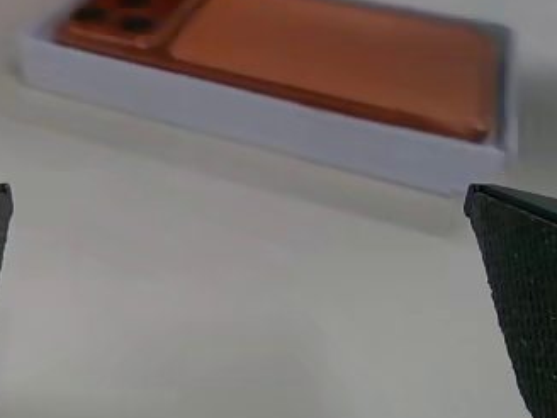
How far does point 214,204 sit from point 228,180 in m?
0.01

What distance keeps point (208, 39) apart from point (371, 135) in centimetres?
7.0

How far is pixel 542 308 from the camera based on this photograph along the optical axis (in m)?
0.09

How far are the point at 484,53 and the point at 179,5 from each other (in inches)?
4.62

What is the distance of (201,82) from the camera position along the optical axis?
0.22 metres

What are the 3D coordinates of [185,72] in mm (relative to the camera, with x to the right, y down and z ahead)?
(-32, -47, 226)

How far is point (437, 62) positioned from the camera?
24.9cm

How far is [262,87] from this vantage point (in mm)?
225

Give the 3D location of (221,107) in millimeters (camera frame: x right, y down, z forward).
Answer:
(-19, -35, 227)

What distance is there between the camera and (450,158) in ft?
0.71

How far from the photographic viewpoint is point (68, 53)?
227 millimetres

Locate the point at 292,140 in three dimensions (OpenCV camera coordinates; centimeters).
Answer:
(0.5, -2.4, 22.7)

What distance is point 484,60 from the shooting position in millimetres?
254

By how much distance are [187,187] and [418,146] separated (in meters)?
0.07

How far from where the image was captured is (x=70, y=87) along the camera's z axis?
0.23 meters

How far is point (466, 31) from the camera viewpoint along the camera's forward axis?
0.27m
